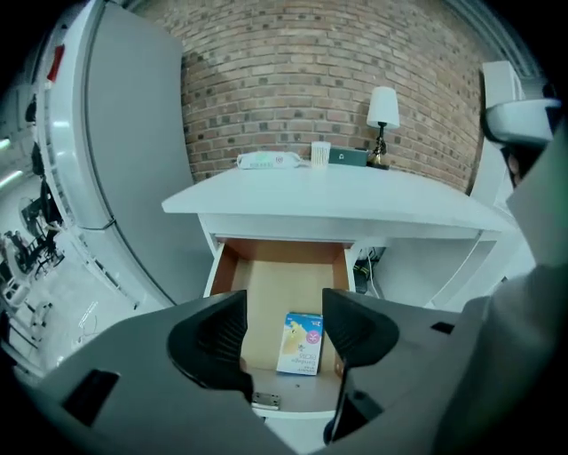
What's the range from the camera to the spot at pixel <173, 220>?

0.571 meters

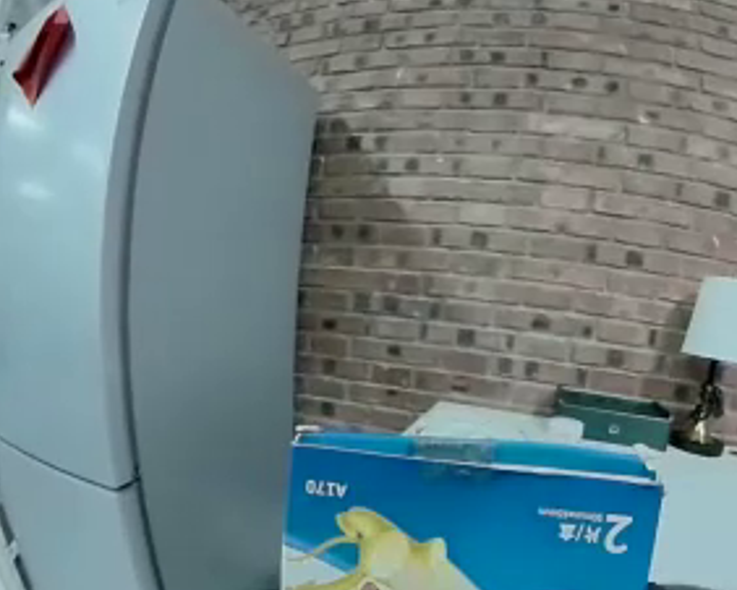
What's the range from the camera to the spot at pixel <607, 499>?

0.059 meters

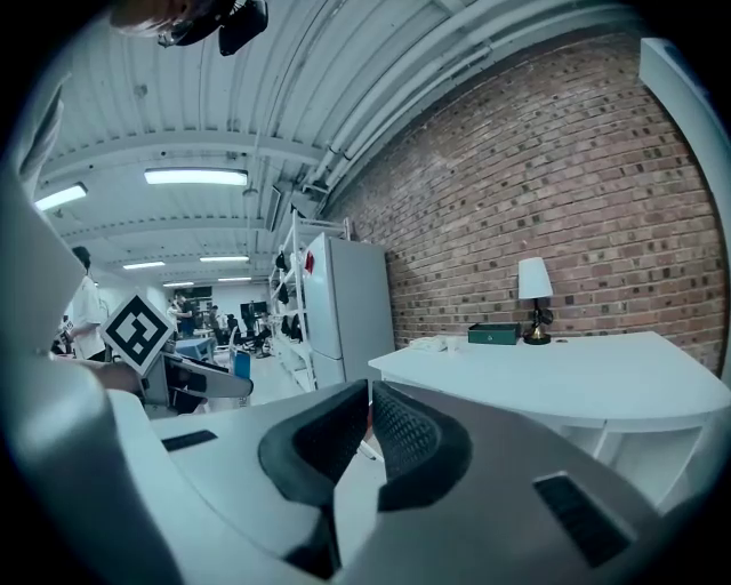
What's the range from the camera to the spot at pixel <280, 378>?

2.579 meters

